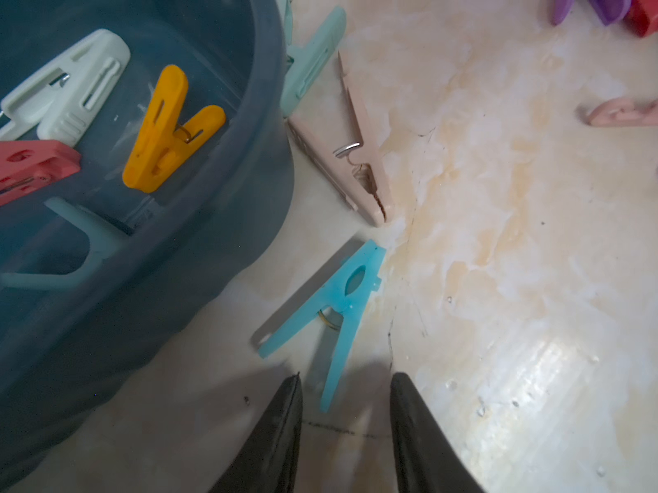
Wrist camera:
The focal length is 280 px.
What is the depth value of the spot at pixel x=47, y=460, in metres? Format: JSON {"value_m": 0.105}
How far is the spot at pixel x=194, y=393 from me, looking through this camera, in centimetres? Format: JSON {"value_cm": 10.5}
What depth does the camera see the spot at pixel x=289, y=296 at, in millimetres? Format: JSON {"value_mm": 111}
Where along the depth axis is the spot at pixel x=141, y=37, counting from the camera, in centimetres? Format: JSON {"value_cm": 14.0}
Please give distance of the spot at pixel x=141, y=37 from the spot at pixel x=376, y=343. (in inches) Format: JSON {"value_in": 7.0}
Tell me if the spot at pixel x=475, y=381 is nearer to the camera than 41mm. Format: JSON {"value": false}
